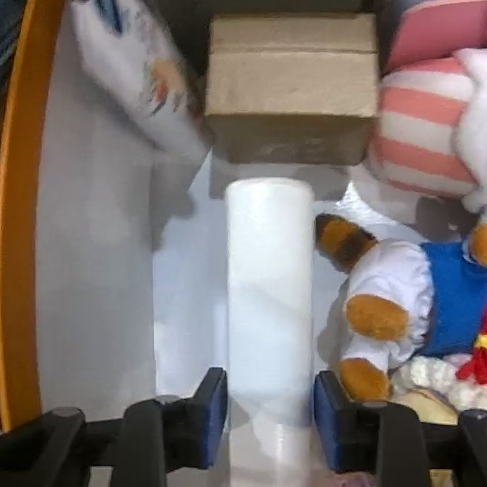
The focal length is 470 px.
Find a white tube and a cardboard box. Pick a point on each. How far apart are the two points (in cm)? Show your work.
White tube: pixel (271, 215), depth ≈ 12.0 cm
Cardboard box: pixel (292, 83), depth ≈ 17.0 cm
Offset in the image plane ≈ 5.9 cm
Depth offset = 17.0 - 12.0 = 5.0 cm
Straight-line distance = sqrt(offset in the image plane^2 + depth offset^2) = sqrt(5.9^2 + 5.0^2) = 7.7 cm
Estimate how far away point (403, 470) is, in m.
0.071
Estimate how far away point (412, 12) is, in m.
0.155
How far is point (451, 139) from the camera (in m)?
0.169
